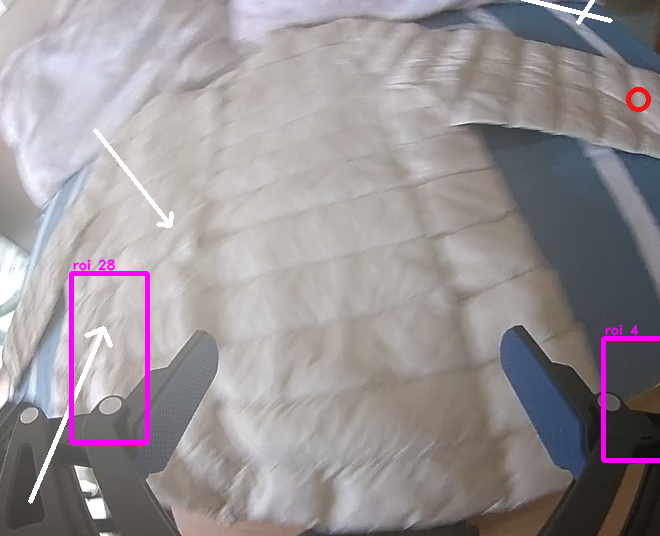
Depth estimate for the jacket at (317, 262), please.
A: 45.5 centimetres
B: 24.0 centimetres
B: 24.0 centimetres

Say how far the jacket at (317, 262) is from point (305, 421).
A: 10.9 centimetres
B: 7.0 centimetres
A: 10.9 centimetres

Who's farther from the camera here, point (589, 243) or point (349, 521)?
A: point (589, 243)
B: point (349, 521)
A: point (589, 243)

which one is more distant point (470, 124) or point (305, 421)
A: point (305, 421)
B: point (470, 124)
B: point (470, 124)

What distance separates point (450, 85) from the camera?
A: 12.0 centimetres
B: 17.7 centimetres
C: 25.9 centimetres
C: 25.9 centimetres

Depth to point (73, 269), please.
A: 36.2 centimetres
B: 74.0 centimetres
A: 36.2 centimetres

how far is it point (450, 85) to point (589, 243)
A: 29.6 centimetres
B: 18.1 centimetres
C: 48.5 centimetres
B: 18.1 centimetres

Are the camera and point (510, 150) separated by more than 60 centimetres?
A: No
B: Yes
A: No

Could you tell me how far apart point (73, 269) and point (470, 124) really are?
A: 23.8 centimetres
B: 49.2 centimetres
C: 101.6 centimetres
B: 49.2 centimetres

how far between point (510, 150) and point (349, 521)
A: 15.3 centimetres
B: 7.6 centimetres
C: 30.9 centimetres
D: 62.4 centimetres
C: 30.9 centimetres

